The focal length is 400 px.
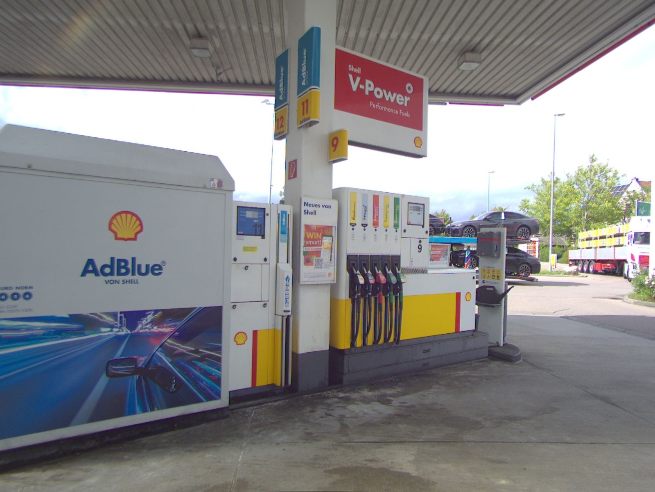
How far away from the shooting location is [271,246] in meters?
3.98

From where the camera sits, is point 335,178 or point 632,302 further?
point 632,302

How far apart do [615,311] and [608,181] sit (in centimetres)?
5398

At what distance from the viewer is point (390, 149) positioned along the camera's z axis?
16.8ft

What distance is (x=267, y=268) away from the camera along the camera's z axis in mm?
3983

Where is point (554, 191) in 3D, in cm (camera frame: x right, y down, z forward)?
(4018, -928, 7223)

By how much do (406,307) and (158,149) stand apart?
3.25 m

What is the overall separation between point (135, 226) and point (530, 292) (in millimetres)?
15905

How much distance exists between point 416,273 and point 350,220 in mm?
1222

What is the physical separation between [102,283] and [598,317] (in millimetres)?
11002

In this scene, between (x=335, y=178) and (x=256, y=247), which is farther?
(x=335, y=178)

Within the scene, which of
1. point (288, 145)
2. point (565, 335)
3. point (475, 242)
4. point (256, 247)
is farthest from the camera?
point (565, 335)

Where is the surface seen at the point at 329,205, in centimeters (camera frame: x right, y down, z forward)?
(2, -42, 436)

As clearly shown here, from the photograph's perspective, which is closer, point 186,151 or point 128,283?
point 128,283

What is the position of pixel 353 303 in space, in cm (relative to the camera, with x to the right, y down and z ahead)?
(28, 61, 448)

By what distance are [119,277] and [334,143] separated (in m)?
2.45

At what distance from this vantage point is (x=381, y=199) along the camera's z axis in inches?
187

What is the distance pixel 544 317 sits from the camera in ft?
33.1

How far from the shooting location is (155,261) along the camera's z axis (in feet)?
10.7

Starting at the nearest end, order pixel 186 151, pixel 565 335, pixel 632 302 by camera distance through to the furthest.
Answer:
pixel 186 151 → pixel 565 335 → pixel 632 302

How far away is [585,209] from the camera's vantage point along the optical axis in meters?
58.7

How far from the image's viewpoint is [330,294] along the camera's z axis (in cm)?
457

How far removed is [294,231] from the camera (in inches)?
170
